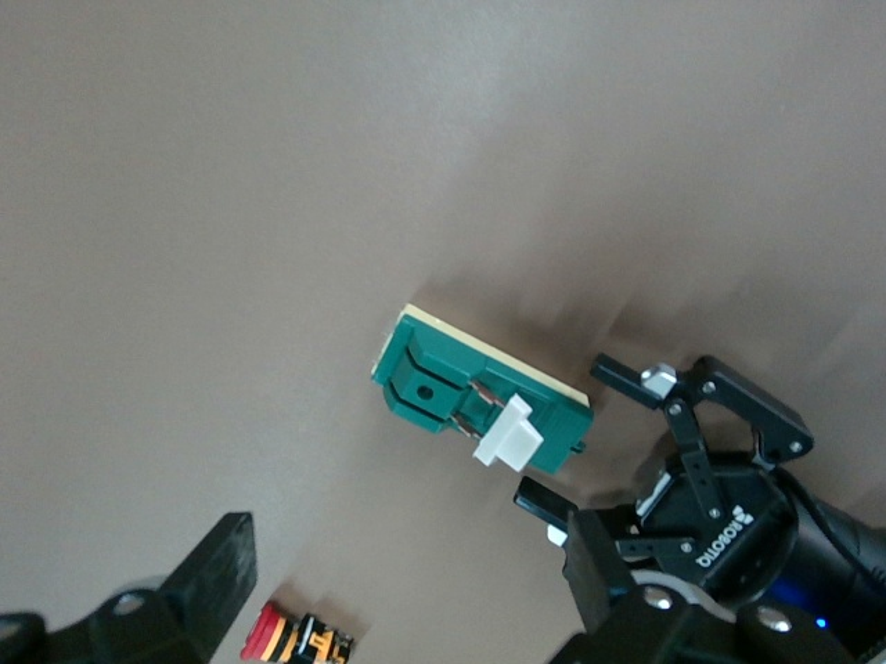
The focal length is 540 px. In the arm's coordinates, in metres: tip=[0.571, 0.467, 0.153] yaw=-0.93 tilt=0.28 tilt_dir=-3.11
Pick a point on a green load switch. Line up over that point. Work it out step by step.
Green load switch: at (445, 379)
Where the gripper would land: (458, 377)
Gap right in the image ≈ -0.007 m
Gap up in the image ≈ -0.003 m
Image right, in the arm's axes = (cos(yaw), sin(yaw)) = (cos(-0.93), sin(-0.93)) = (0.598, -0.802)
Image up, in the arm's axes = (-sin(yaw), cos(yaw)) = (0.802, 0.598)
Move = gap right × image right + gap up × image up = -0.007 × (0.598, -0.802) + (-0.003) × (0.802, 0.598) = (-0.007, 0.004) m
Target = tip + move = (0.571, 0.467) + (-0.007, 0.004) = (0.564, 0.471) m
Length of the move = √((-0.007)² + 0.004²) = 0.008 m
Already lined up (within 0.02 m)? 0.008 < 0.02, so yes
